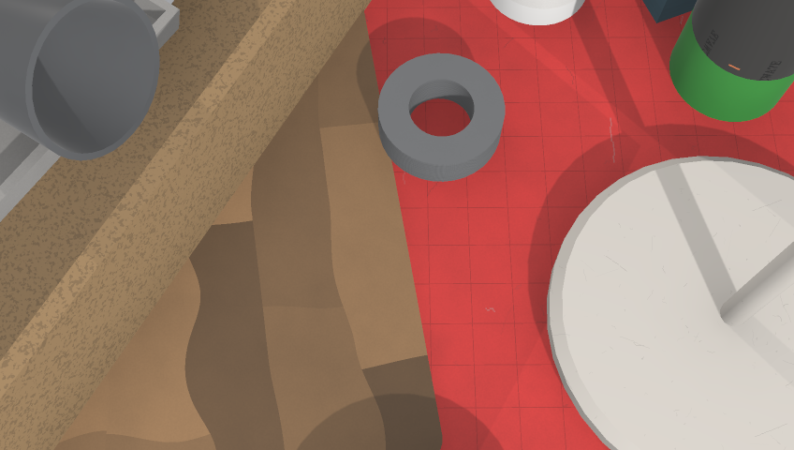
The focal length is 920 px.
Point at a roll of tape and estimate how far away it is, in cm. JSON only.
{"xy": [451, 86], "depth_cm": 46.0}
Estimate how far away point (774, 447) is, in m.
0.391
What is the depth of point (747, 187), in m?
0.437
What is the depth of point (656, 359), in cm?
40.5
